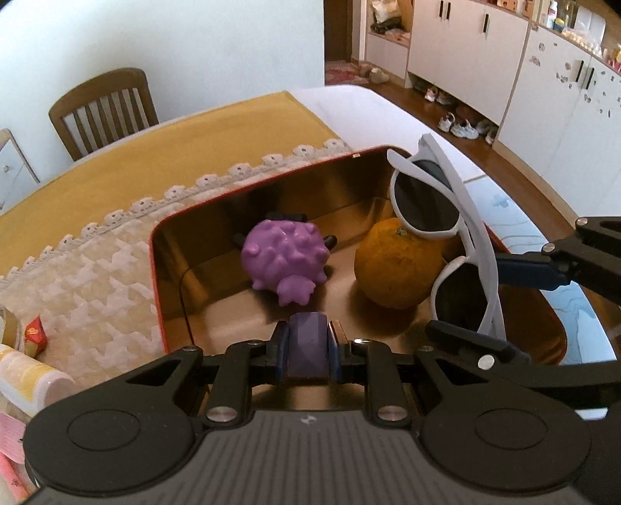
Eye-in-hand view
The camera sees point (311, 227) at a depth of 165 mm.
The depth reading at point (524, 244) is 219 mm.
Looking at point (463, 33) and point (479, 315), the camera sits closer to point (479, 315).
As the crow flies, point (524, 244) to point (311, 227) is 211 mm.
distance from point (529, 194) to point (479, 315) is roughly 1763 mm
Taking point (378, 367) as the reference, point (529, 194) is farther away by 1234 mm.
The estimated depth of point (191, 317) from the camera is 180 mm.
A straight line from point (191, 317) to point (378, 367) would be 137 mm long.
